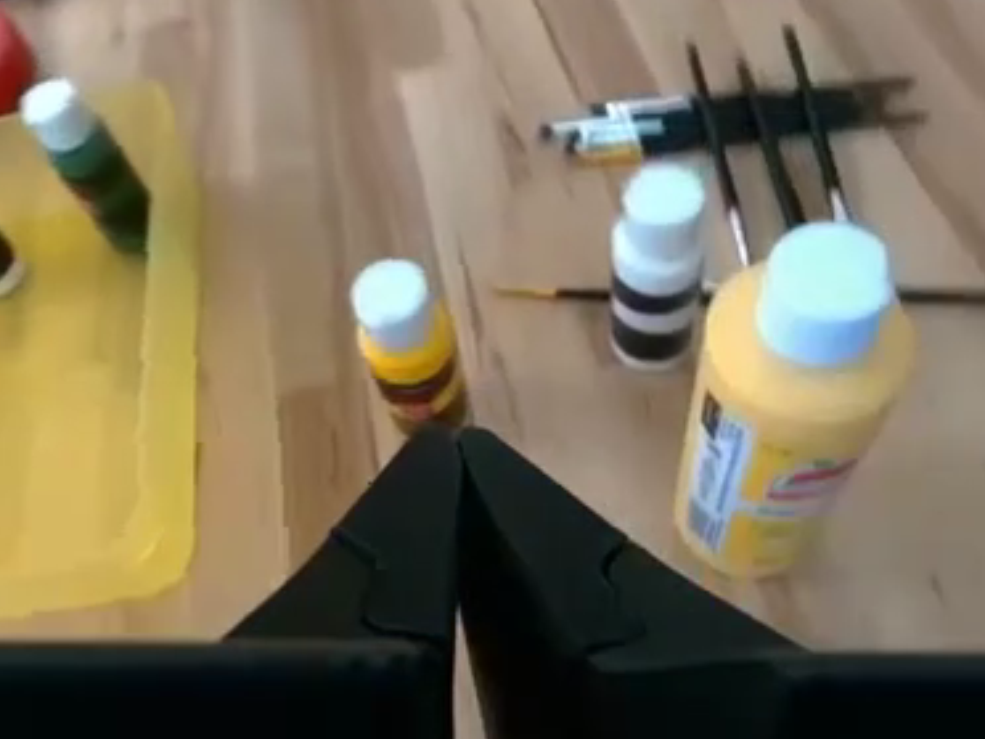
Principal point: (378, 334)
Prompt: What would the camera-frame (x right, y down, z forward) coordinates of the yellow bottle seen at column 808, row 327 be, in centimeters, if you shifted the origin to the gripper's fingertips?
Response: 8.7, -2.1, 8.3

